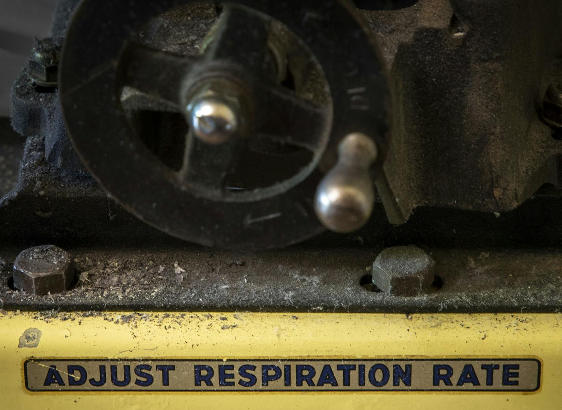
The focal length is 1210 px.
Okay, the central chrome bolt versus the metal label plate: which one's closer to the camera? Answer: central chrome bolt
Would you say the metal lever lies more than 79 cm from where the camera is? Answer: no
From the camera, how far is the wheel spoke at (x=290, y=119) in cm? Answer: 36.4
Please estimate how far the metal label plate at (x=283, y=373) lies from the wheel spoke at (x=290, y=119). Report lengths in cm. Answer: 11.6
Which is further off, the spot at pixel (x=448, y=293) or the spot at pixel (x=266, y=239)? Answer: spot at pixel (x=448, y=293)
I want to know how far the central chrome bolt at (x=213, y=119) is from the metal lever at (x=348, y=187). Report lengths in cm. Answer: 4.4
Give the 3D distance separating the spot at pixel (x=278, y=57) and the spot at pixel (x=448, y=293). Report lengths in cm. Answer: 12.2
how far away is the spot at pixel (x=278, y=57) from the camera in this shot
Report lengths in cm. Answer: 37.9
